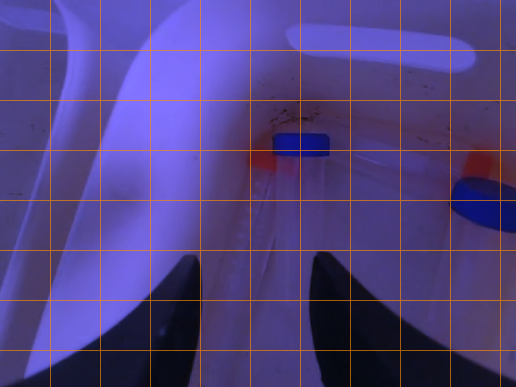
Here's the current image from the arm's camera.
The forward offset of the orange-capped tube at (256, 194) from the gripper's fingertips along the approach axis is 15.4 centimetres.
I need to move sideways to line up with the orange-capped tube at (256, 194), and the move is 0.2 centimetres right.
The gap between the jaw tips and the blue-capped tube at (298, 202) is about 15.0 centimetres.
